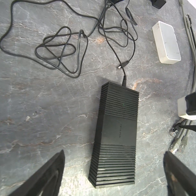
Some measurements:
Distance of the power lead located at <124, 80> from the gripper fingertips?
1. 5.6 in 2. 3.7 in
1
